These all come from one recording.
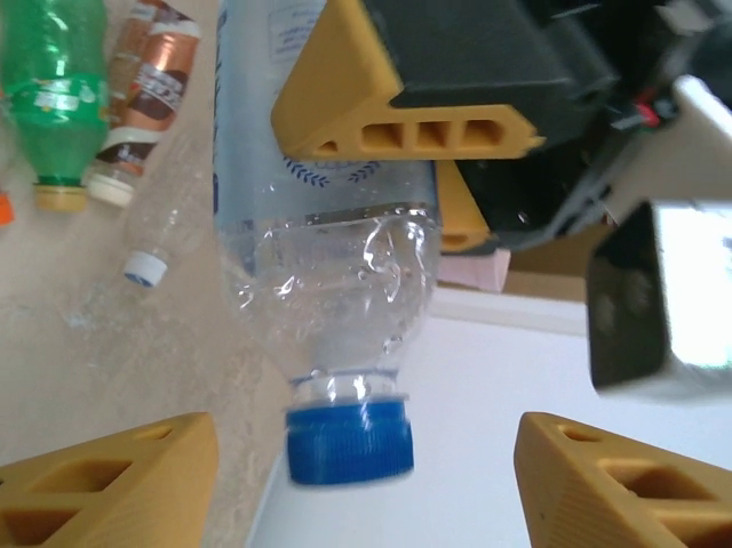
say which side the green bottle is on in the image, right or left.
left
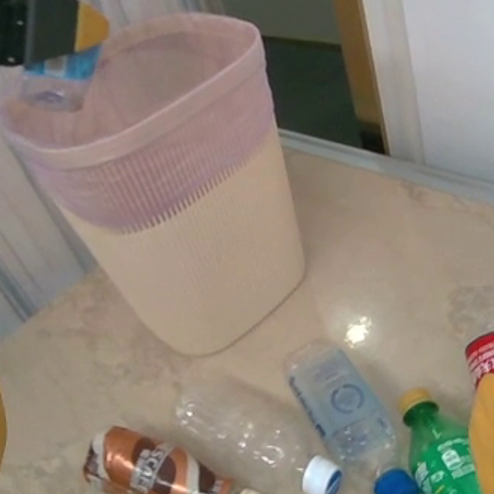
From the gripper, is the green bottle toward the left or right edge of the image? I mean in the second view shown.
right
